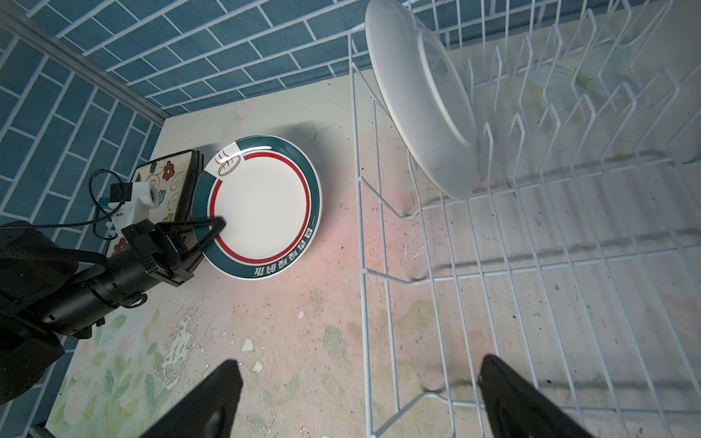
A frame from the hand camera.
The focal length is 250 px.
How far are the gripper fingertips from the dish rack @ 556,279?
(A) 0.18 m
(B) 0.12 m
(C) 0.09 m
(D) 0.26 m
D
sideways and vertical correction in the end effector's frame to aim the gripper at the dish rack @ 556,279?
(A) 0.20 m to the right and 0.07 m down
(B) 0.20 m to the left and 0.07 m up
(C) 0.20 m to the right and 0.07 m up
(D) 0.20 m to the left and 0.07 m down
A
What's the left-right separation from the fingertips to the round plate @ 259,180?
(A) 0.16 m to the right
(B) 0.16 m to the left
B
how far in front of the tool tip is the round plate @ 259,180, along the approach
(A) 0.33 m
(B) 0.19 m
A
